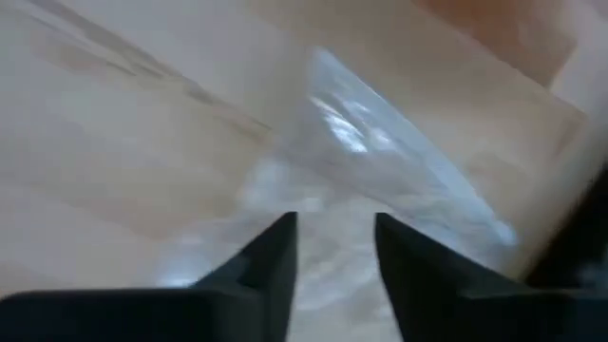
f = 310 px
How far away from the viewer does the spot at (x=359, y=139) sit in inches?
The spot at (x=359, y=139) sits about 6.5 inches away.
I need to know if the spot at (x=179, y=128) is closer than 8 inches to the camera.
Yep.
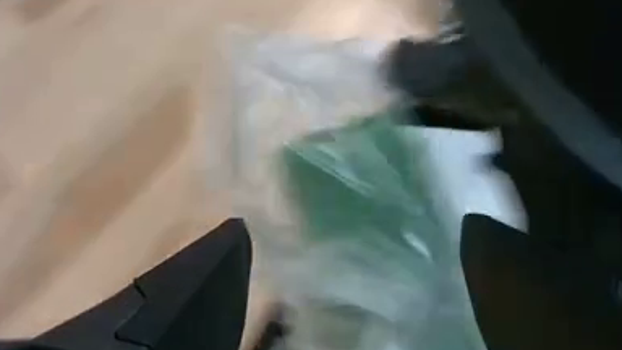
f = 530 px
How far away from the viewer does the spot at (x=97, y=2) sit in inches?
The spot at (x=97, y=2) sits about 9.0 inches away.
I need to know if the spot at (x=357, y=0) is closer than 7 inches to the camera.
Nope.
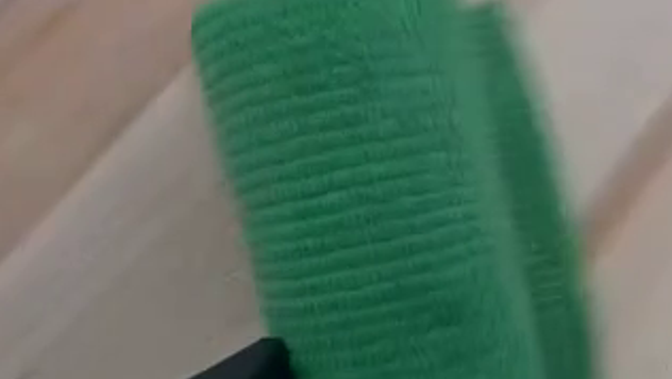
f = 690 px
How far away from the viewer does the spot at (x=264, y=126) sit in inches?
The spot at (x=264, y=126) sits about 4.2 inches away.
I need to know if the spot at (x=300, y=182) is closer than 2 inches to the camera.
Nope.
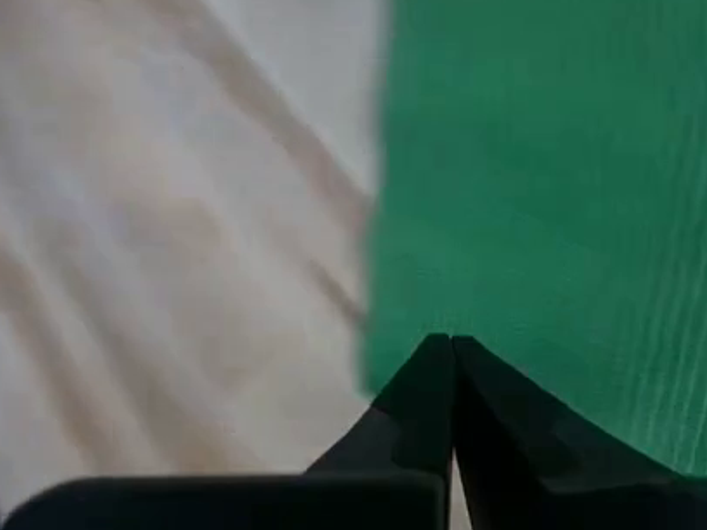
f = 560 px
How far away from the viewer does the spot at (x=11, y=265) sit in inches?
The spot at (x=11, y=265) sits about 9.8 inches away.
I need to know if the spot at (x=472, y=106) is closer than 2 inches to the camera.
Nope.
